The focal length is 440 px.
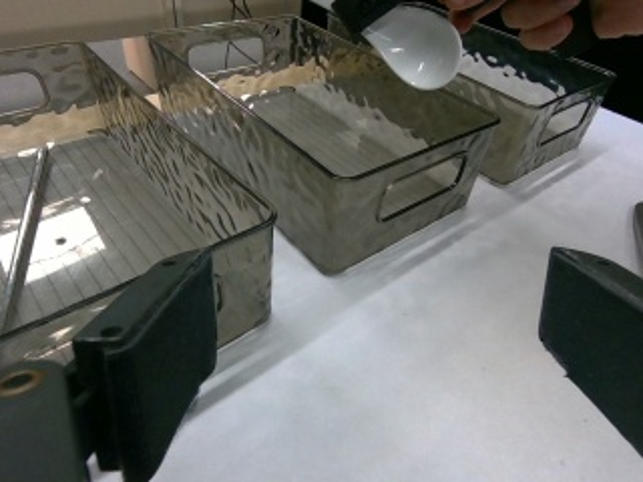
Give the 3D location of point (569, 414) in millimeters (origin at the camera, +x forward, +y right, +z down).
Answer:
(220, 130, 91)

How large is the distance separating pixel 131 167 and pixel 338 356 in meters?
0.230

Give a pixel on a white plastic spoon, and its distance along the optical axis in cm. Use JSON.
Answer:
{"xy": [416, 47], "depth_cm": 26.0}

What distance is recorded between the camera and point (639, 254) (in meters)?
0.315

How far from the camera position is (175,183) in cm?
29.8

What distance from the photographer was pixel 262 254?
213mm

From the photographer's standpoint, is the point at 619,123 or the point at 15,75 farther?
the point at 619,123

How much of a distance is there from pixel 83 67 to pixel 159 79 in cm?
6.1

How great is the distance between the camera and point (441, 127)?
34.8 centimetres

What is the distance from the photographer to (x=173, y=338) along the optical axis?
0.252ft

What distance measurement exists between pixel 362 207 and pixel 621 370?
19.1cm

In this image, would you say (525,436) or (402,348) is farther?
(402,348)

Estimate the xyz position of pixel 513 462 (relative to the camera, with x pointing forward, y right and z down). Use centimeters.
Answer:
(20.1, 9.1, 10.6)

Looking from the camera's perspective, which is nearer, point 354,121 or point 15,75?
point 15,75

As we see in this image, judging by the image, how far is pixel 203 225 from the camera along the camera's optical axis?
0.940ft

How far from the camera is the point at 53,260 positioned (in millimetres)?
276

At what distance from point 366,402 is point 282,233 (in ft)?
0.443

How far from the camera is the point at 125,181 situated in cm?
34.0
